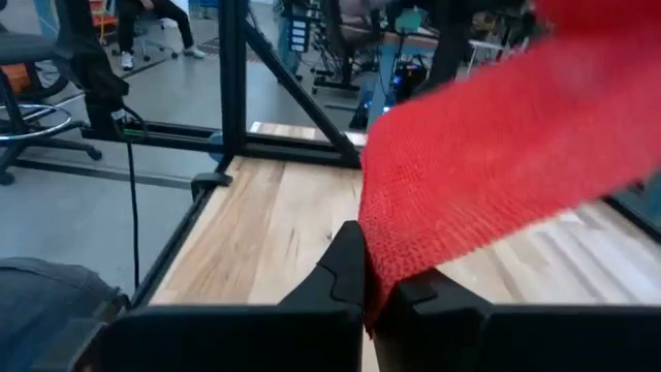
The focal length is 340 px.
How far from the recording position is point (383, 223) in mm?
98

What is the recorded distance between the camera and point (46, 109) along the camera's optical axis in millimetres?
1875

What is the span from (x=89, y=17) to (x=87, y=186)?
1338 mm

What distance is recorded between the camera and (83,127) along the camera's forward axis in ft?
2.040

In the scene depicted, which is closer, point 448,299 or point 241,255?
point 448,299

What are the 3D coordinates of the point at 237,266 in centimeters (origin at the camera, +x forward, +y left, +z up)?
(39.3, 10.8, -9.7)

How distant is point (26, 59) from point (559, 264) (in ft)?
7.024

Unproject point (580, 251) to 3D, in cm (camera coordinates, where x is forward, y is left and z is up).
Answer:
(49.9, -37.8, -10.2)

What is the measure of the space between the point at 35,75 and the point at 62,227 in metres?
1.313

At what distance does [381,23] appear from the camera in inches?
7.71

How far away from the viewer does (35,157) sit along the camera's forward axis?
1.759 meters

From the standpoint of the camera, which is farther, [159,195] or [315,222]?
[159,195]

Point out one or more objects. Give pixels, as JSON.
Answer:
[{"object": "band", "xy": [496, 155]}]

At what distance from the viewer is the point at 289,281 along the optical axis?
1.256 feet

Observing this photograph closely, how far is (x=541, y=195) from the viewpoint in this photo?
0.098 metres

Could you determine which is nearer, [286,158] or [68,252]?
[286,158]

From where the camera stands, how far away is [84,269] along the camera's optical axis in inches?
20.32

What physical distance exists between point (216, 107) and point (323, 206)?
7.839 ft
